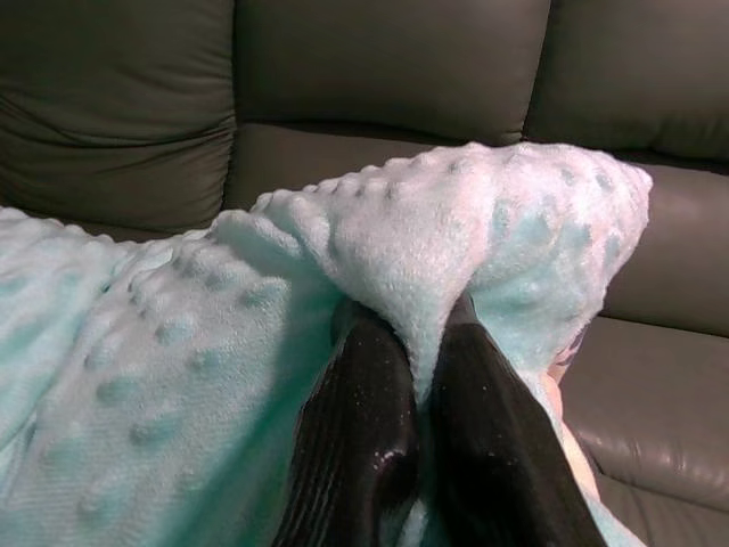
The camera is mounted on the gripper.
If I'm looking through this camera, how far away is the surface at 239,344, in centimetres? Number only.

10.1

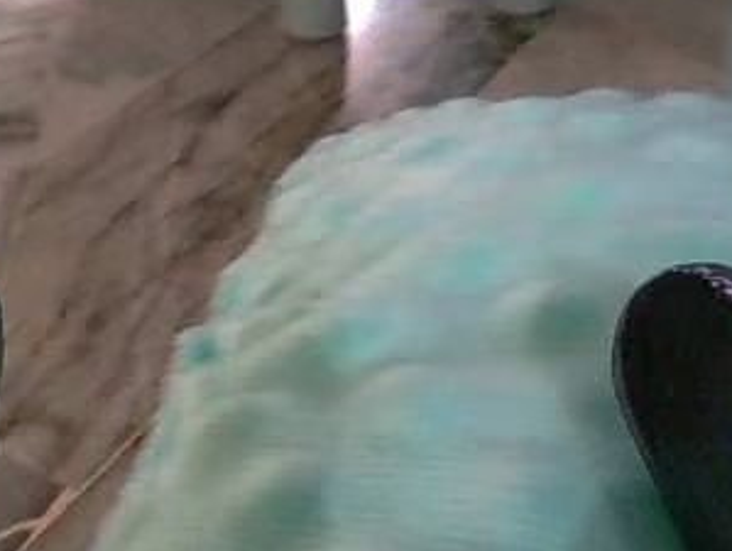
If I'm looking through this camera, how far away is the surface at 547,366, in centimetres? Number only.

12.1

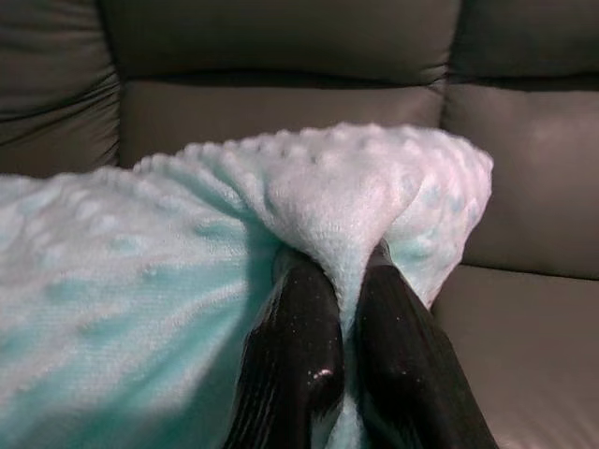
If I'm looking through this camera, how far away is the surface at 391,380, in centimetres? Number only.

6.1

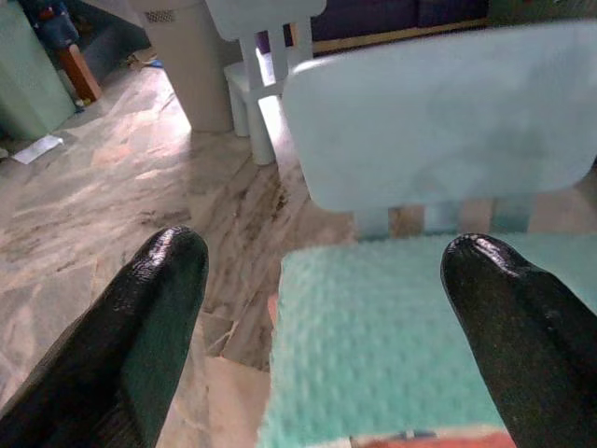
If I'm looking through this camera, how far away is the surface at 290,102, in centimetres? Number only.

43.8

